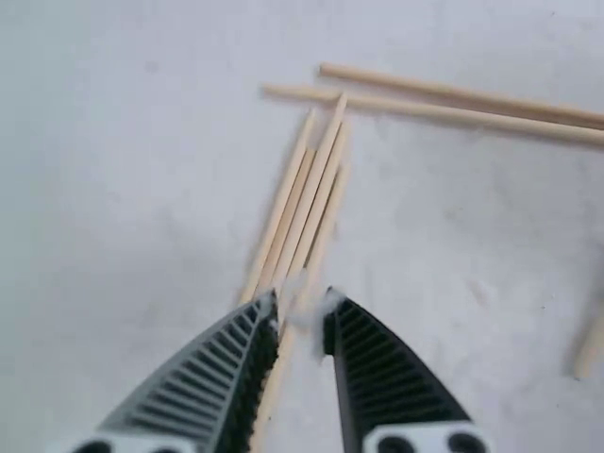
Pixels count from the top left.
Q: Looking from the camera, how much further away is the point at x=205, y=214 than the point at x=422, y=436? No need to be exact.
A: Approximately 13 cm
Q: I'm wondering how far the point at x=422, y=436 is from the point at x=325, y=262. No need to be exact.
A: Approximately 12 cm
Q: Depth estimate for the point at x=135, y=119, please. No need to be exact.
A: Approximately 21 cm
